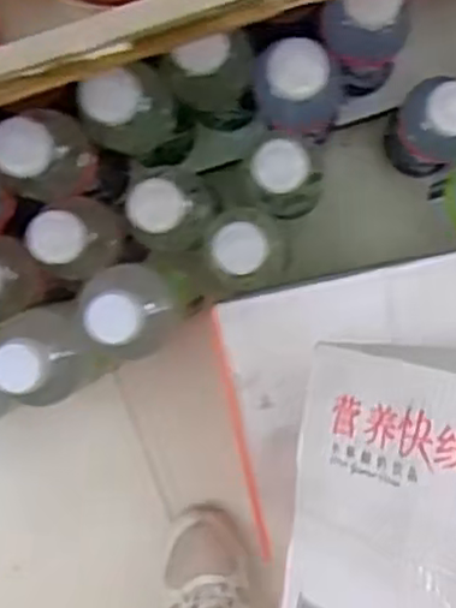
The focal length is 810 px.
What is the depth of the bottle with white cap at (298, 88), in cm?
64.9
